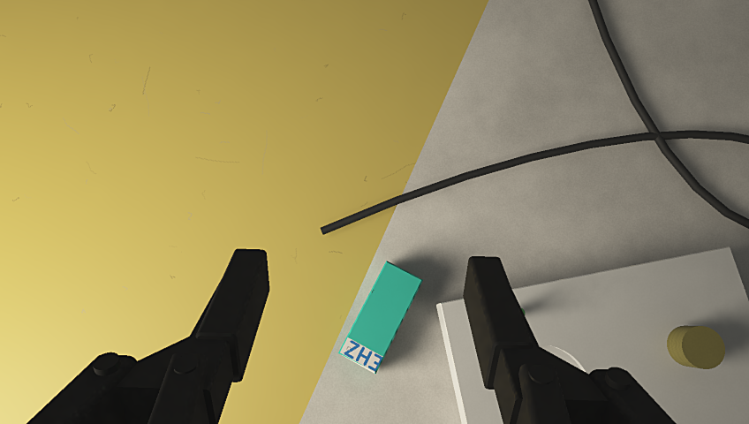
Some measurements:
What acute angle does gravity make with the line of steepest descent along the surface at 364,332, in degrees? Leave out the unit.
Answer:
90
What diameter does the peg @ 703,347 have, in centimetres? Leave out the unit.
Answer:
2
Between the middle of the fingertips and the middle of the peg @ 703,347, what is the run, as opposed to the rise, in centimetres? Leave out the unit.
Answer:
15
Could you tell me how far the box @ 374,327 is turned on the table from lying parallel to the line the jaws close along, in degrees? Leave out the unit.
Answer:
64
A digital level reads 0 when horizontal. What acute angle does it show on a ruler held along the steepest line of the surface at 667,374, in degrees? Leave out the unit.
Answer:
0
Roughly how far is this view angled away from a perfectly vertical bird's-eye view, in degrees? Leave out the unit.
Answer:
13
